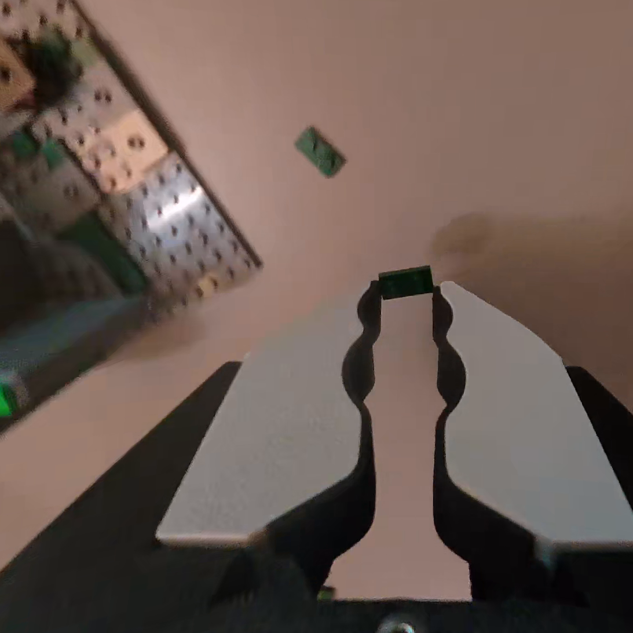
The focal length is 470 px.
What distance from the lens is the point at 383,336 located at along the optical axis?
18.8cm

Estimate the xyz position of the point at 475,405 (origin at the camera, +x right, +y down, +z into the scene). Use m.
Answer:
(0.029, 0.016, 0.080)

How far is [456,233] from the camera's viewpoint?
0.17m

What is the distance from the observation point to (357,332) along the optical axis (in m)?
0.10

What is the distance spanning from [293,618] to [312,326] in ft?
0.20

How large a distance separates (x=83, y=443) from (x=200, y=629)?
21.7 cm

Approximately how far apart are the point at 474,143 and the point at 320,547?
13.5 centimetres

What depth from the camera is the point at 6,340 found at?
0.17 m

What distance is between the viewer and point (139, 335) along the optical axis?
21.3 cm

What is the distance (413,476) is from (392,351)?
0.214 ft

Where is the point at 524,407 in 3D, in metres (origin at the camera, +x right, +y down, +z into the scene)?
(0.038, 0.017, 0.078)

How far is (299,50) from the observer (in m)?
0.16

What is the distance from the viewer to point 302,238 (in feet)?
0.59

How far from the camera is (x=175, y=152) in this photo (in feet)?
0.59

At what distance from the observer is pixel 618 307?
0.16 metres

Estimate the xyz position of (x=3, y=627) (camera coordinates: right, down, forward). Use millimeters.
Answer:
(-35, 36, 62)
